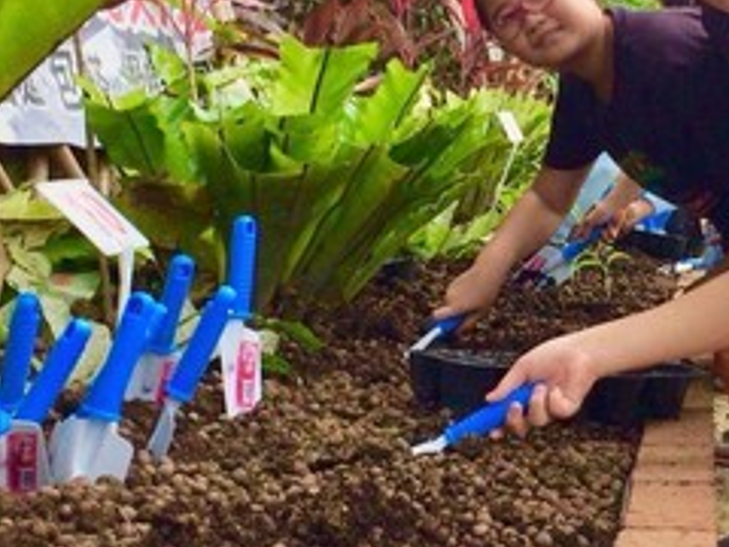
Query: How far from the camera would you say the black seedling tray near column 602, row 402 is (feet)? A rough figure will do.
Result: 9
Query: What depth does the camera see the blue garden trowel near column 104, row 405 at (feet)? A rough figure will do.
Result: 6
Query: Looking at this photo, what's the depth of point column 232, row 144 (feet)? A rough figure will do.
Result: 9
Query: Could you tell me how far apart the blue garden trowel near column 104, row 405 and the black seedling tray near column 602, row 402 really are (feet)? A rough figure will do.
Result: 3
